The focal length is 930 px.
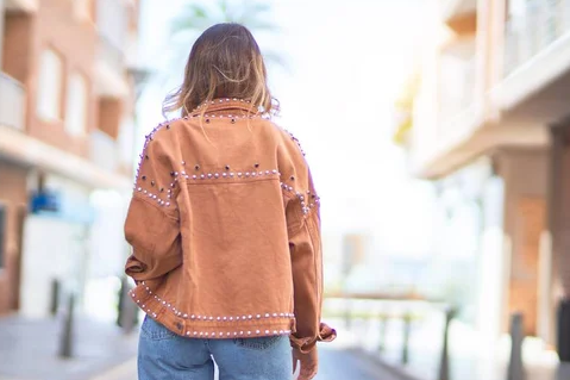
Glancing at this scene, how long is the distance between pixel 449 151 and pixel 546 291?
6055 millimetres

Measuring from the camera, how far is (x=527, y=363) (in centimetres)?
1443

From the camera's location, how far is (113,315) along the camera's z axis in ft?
83.1

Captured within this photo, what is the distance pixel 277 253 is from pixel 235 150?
300 mm

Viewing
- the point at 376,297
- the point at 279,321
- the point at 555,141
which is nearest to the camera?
the point at 279,321

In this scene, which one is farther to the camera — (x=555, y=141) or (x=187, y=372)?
(x=555, y=141)

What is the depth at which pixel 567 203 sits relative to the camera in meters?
16.8

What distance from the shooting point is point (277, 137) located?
8.39ft

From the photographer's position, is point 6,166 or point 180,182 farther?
point 6,166

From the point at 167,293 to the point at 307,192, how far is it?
0.48 m

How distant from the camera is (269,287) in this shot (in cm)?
245

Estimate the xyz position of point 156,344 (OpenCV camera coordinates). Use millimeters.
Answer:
(-341, 410, 2453)

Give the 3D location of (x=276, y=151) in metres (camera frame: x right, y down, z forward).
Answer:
(-0.02, -0.10, 2.54)

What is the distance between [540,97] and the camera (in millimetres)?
14995

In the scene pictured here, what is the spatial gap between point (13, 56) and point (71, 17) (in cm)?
376

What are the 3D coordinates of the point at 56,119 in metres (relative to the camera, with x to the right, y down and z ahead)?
(-5.76, -1.77, 23.40)

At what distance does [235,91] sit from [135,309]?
560 inches

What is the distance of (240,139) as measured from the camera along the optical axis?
2.52 m

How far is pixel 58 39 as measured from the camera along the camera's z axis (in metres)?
23.2

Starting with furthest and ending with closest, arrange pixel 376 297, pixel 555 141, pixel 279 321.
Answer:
pixel 376 297 → pixel 555 141 → pixel 279 321

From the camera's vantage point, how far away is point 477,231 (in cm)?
2488

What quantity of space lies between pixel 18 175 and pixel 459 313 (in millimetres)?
12806

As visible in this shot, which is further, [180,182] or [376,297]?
[376,297]
